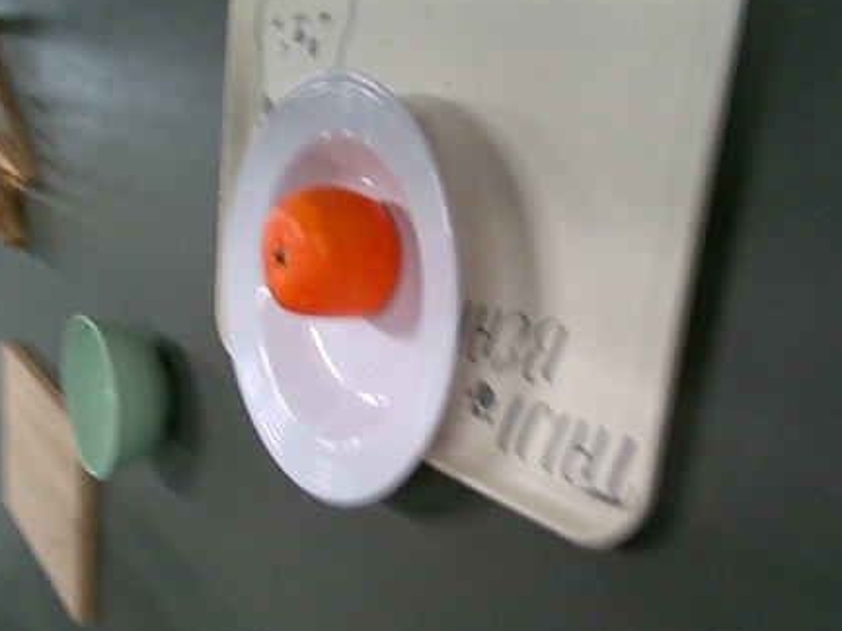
<question>What's the grasp width for the orange at (330,238)? Report lengths in cm. Round it. Spell it out.</question>
<answer>seven centimetres</answer>
<question>Tell me the distance between the camera and the orange at (330,238). Report lengths in cm. Round it. Spell it out.</question>
<answer>thirty-seven centimetres</answer>
<question>Depth to the wooden board at (47,489), please. Report lengths in cm. Round it. Spell it out.</question>
<answer>ninety-two centimetres</answer>
